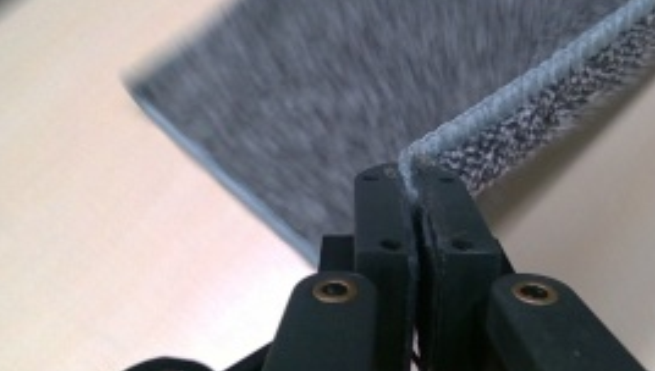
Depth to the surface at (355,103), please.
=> About 22.9 cm.
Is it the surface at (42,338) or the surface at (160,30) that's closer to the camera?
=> I'd say the surface at (42,338).
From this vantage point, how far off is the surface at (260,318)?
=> Somewhere near 19.2 cm.
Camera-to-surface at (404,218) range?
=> It's roughly 8.9 cm from the lens.
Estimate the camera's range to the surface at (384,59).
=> The surface at (384,59) sits about 23.7 cm away.
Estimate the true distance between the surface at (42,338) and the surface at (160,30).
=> 17.3 cm or so.
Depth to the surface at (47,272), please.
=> It's roughly 23.6 cm from the lens.
